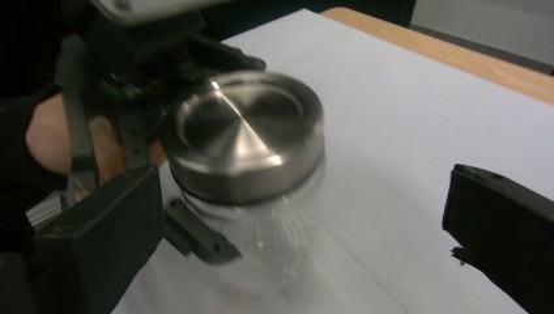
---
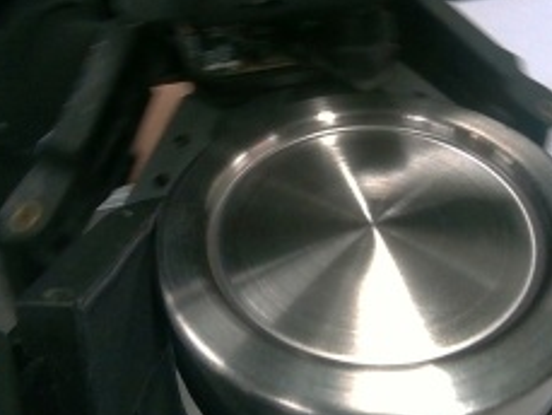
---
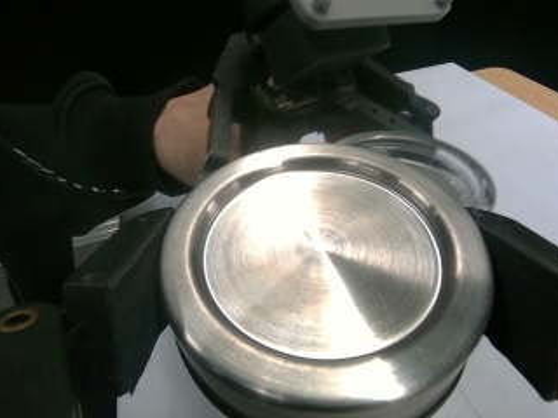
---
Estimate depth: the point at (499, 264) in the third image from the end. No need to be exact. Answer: 3 inches
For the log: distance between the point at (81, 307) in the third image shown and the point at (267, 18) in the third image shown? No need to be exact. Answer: 5 inches
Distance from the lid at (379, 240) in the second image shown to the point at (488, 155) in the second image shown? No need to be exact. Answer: 1 inch
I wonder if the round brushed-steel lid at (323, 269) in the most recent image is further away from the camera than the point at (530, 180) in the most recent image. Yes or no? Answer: no
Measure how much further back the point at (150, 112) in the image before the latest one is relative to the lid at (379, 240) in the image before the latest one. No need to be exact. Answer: 2 inches
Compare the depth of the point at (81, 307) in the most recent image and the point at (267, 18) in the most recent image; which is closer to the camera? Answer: the point at (81, 307) in the most recent image
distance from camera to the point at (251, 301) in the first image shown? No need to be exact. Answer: 8 inches
